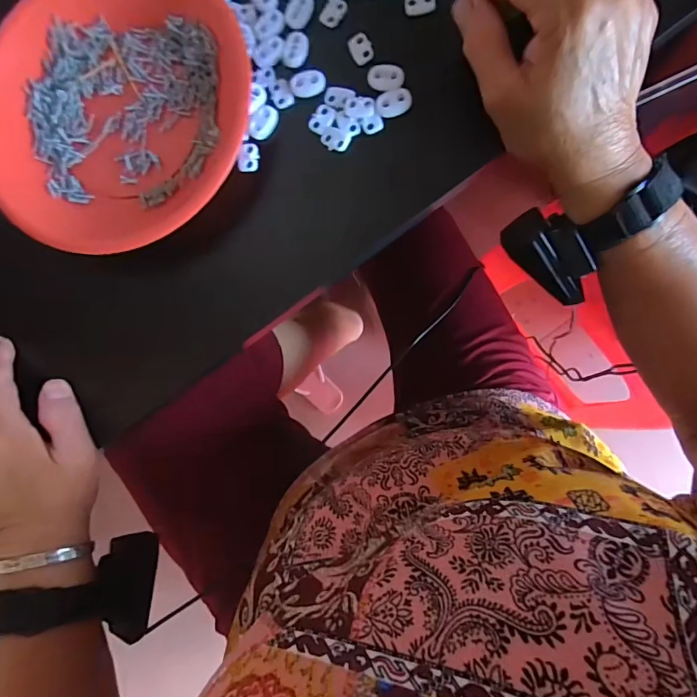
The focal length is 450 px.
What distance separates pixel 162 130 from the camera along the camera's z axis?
31.0cm

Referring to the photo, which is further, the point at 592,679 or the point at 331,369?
the point at 331,369

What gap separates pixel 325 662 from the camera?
0.603 feet

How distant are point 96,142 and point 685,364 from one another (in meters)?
0.43

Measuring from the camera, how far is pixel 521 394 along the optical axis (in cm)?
44.0

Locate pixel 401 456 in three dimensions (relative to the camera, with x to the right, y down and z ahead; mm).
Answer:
(35, 71, 298)

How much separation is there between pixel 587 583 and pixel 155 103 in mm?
367

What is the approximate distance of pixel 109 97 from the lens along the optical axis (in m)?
0.32

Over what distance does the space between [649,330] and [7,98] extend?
46.3cm

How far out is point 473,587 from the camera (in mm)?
183

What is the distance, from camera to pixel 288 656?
191mm

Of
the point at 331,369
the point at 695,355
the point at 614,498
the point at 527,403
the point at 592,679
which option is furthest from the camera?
the point at 331,369

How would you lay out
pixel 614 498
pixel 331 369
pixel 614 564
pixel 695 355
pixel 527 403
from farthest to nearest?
pixel 331 369 > pixel 527 403 > pixel 695 355 > pixel 614 498 > pixel 614 564

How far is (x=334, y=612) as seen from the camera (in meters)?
0.20

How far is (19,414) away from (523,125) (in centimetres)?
35.8

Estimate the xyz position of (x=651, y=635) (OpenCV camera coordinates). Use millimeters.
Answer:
(101, 95, 149)

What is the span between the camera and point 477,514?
0.677 feet

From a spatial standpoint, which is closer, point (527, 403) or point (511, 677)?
point (511, 677)

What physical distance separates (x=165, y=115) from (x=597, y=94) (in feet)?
0.88

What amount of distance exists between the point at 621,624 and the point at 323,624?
4.56 inches

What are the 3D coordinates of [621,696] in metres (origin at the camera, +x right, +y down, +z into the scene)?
(0.086, 0.109, 0.141)

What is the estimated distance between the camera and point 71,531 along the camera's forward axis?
29.9 cm
